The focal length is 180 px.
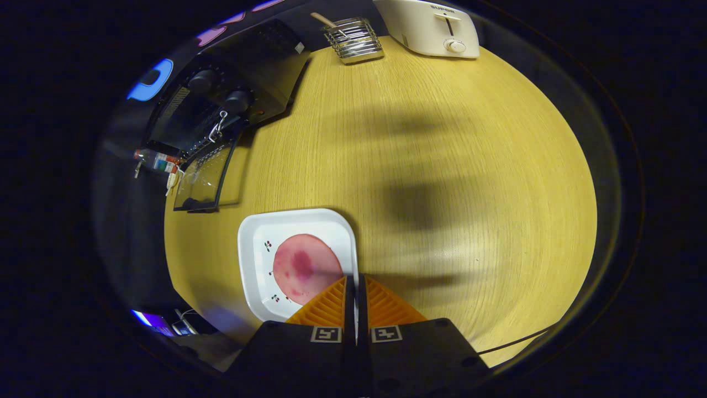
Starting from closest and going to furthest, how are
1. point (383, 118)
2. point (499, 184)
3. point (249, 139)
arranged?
point (499, 184) < point (383, 118) < point (249, 139)

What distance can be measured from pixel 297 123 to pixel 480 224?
0.246 m

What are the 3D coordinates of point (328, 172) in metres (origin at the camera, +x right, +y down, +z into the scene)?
(-0.030, -0.033, 0.176)

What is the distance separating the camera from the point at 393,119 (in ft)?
0.545

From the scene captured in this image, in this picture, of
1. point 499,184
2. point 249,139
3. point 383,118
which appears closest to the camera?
point 499,184

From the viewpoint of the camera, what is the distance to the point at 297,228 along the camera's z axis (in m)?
0.171

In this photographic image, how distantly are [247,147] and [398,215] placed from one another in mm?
241

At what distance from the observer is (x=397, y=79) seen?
17.6cm

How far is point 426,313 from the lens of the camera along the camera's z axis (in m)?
0.122

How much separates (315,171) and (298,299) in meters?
0.159

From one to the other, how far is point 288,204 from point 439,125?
186 mm

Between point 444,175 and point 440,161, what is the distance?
1.5cm

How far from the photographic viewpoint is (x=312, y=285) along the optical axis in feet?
0.497

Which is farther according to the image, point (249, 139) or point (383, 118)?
point (249, 139)

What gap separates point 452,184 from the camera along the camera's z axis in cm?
13.7

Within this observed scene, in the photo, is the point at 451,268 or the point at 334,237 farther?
the point at 334,237

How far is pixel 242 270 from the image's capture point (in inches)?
6.53

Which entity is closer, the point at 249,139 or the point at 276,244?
the point at 276,244

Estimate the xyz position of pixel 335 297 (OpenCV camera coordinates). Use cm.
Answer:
(-1.6, 7.6, 10.7)

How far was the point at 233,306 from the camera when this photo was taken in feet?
0.653

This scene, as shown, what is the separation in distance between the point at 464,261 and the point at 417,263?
0.042 m

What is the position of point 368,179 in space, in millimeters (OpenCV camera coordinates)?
(9, -23, 161)

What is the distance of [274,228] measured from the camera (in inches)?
7.10
